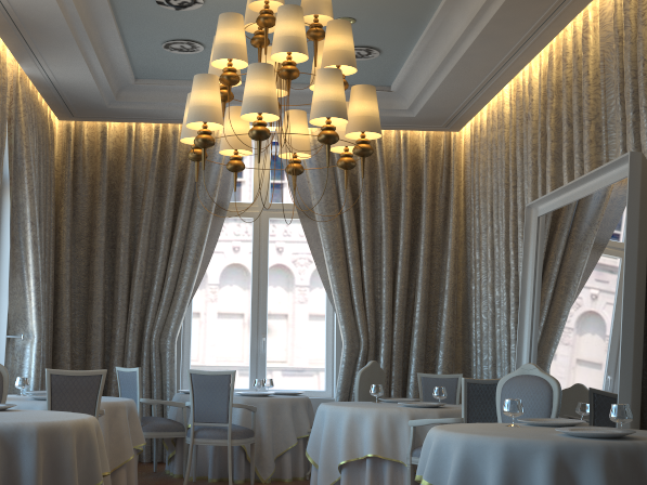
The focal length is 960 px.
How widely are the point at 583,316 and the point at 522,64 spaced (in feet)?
9.96

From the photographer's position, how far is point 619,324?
6.59 meters

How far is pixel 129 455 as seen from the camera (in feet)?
26.8

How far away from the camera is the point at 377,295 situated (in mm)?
11785

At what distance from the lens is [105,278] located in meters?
11.6

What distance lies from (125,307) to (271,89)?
579 cm

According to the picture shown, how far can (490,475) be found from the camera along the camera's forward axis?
207 inches

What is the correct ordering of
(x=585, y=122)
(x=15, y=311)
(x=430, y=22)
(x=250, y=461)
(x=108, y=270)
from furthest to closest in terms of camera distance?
1. (x=108, y=270)
2. (x=15, y=311)
3. (x=250, y=461)
4. (x=430, y=22)
5. (x=585, y=122)

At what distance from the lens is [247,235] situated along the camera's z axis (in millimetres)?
18535

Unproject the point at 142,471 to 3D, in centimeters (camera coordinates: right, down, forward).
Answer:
(-194, 246, 1032)

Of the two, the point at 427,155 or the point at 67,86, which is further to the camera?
the point at 427,155

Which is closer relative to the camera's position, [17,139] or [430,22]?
[430,22]

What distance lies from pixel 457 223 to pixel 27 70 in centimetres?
541

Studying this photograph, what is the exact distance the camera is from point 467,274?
1193cm

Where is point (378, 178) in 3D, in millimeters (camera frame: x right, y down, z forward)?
(675, -797, 11884)

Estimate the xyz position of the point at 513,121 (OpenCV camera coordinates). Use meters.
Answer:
(1.97, -1.26, 10.12)

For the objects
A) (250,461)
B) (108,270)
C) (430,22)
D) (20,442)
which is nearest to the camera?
(20,442)

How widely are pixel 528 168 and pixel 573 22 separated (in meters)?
1.63

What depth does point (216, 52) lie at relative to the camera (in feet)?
21.4

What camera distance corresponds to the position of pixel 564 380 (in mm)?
7535

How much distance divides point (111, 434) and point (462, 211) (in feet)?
18.7

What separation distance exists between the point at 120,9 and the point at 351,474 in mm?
4566

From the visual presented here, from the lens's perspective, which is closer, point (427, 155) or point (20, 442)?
point (20, 442)
